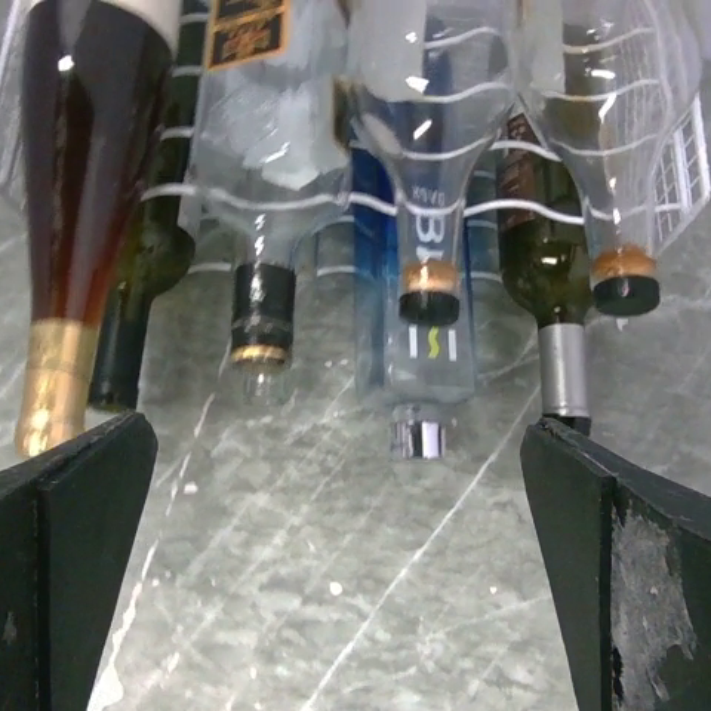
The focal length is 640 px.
Q: Would sliding the labelled bottle at (98, 55) rightward in the image start closing the horizontal gap to the dark green wine bottle at (544, 252)?
A: yes
Q: To stack the labelled bottle at (98, 55) on top of the dark green wine bottle at (544, 252), which way across the picture must the labelled bottle at (98, 55) be moved, left or right?
A: right
Q: Which has less clearance from the photo's bottom edge, the dark green wine bottle at (544, 252) or the labelled bottle at (98, 55)?
A: the dark green wine bottle
